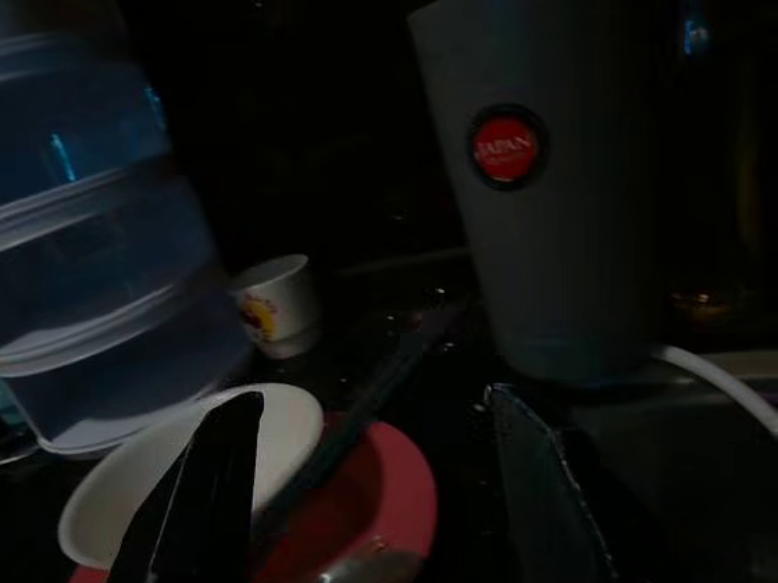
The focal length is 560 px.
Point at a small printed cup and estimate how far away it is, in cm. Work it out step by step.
Pixel: (272, 292)
Endpoints: (242, 321), (316, 296)
Span in the image = sqrt((316 - 242)**2 + (321 - 296)**2) = 78 px
Real span ~ 7.4 cm
Distance = focal length * real span / span in the image = 560 * 7.4 / 78 = 53.1 cm
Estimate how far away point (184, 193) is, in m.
0.517
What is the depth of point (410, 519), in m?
0.274
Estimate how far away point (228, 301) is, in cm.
54.3
